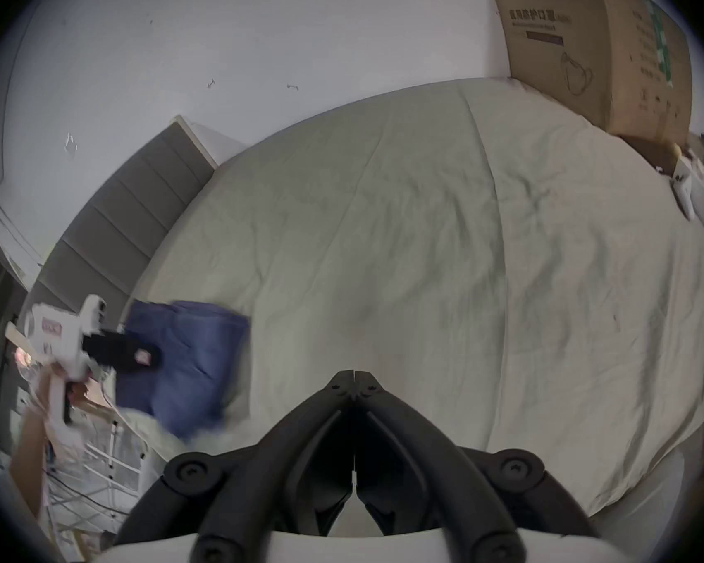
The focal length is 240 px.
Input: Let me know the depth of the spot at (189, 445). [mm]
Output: about 214 mm
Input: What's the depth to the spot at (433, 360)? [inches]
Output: about 7.6 in
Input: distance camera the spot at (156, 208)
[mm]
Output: about 697 mm
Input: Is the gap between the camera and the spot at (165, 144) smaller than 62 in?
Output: yes
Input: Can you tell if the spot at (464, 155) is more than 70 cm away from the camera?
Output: no
